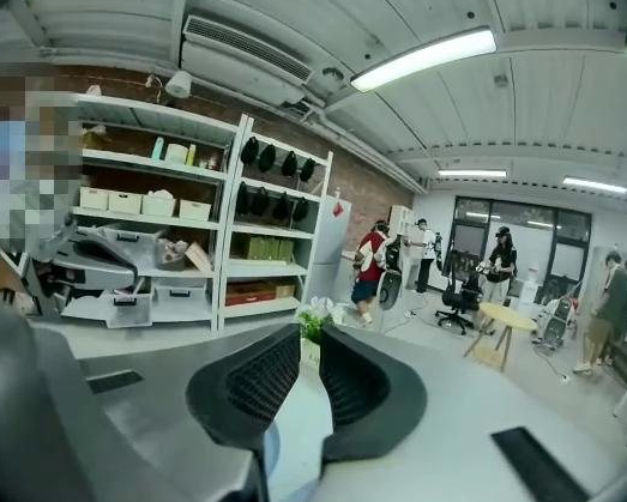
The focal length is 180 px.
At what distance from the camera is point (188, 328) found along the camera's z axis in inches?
58.77

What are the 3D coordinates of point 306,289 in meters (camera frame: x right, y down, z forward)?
(-0.086, 0.466, 2.192)

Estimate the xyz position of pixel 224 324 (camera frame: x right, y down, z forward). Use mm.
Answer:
(-907, 768, 1720)

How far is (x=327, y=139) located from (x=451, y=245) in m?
4.028

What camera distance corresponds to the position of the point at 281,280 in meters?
2.375

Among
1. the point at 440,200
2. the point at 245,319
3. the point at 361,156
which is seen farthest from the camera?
the point at 440,200

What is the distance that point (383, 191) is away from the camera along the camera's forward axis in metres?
3.825

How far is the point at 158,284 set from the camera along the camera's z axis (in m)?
1.251

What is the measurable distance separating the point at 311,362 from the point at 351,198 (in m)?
3.148

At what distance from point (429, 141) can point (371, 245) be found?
2295 millimetres

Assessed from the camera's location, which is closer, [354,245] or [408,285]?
[354,245]

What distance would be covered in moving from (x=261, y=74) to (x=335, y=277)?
2601mm

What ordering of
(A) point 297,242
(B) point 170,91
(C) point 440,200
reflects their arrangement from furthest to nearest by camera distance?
(C) point 440,200 > (A) point 297,242 > (B) point 170,91

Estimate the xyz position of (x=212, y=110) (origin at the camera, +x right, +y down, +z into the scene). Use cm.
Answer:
(-118.3, -162.5, 160.6)

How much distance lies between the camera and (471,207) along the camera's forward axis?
3702 mm

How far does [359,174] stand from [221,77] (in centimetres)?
272.0

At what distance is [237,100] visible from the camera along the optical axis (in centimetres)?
172.5

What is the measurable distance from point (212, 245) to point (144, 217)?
34.07 inches

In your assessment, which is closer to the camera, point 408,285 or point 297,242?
point 297,242

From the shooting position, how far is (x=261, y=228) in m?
1.716

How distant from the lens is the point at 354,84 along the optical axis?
127.5 cm

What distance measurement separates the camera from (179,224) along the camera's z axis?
1.243 meters
